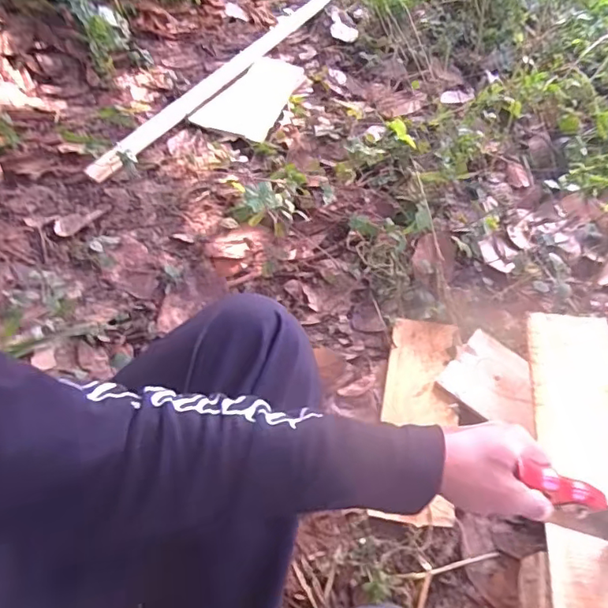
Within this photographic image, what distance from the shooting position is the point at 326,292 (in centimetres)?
92.6

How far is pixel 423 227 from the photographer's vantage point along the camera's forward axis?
92.9 centimetres

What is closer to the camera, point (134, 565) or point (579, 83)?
point (134, 565)

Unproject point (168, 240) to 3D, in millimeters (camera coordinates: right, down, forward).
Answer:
(-233, -118, 984)

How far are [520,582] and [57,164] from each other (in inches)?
39.99

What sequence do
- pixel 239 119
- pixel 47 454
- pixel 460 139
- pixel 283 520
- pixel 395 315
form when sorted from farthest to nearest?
pixel 239 119, pixel 460 139, pixel 395 315, pixel 283 520, pixel 47 454

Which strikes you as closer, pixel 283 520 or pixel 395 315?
pixel 283 520

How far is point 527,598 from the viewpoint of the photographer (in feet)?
2.043

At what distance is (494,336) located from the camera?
2.740ft

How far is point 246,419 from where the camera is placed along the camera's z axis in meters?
0.426

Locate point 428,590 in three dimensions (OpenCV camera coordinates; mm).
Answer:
(153, 335, 656)

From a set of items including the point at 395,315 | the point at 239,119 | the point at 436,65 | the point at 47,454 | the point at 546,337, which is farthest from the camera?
the point at 436,65

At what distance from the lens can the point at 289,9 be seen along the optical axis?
1.471 meters

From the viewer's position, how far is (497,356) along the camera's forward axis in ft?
2.647

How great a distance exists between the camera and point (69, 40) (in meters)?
1.266

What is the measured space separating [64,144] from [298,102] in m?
0.492

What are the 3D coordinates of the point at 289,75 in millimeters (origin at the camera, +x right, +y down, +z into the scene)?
(-29, -561, 1274)

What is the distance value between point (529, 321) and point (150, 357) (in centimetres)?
54.4

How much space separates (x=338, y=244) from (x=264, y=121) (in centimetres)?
38.9

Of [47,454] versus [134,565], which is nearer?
[47,454]

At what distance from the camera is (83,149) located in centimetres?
107.0

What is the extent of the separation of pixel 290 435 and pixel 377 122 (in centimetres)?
88.9

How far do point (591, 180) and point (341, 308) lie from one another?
0.483m
